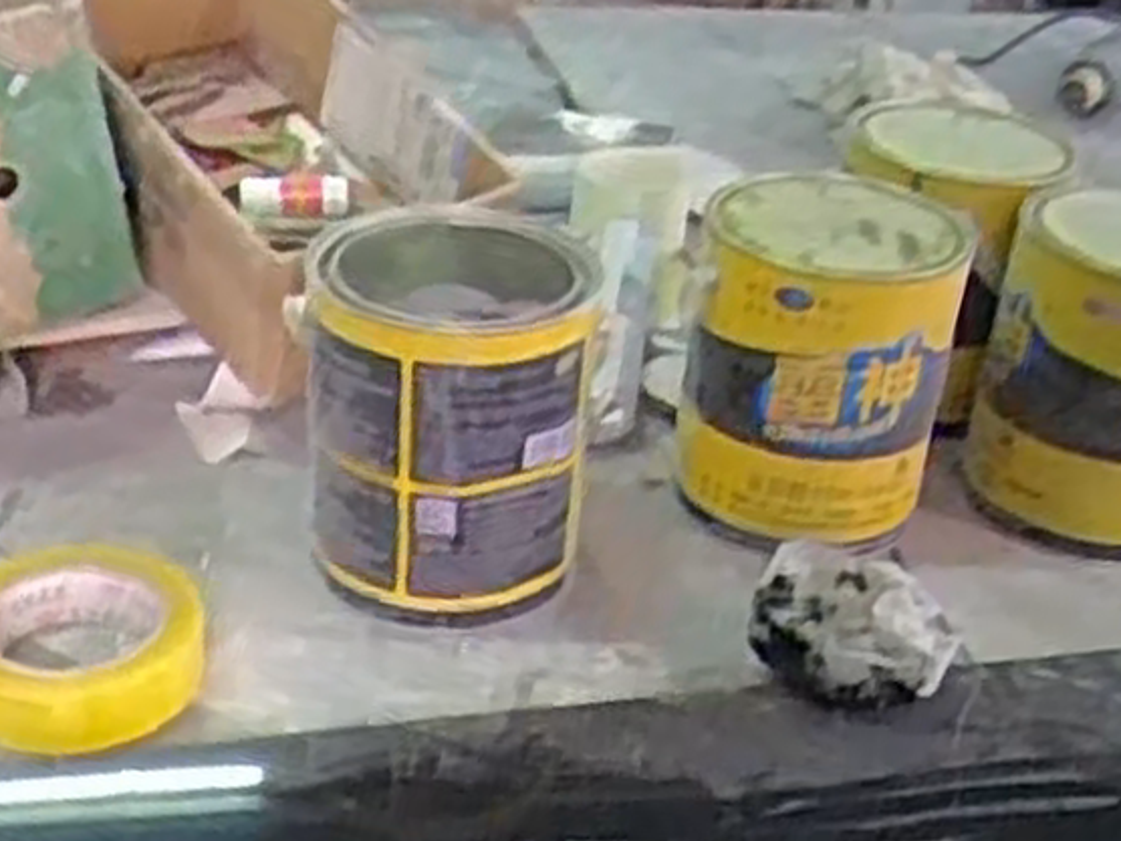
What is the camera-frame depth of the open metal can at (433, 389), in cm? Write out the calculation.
Opposite edges: (451, 205), (451, 624)
True span parallel to the image plane ≈ 21.5 cm
Apparent span = 624 − 205 = 419 px
Focal length ≈ 1610 px
Depth = focal length × true span ÷ apparent span = 1610 × 21.5 ÷ 419 = 82.6 cm
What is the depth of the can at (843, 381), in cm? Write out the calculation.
Opposite edges: (826, 170), (826, 543)
True span parallel to the image plane ≈ 20.8 cm
Apparent span = 543 − 170 = 373 px
Depth = focal length × true span ÷ apparent span = 1610 × 20.8 ÷ 373 = 89.8 cm
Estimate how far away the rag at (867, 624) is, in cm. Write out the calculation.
Opposite edges: (748, 639), (961, 639)
True span parallel to the image plane ≈ 10.4 cm
Apparent span = 961 − 748 = 213 px
Depth = focal length × true span ÷ apparent span = 1610 × 10.4 ÷ 213 = 78.6 cm
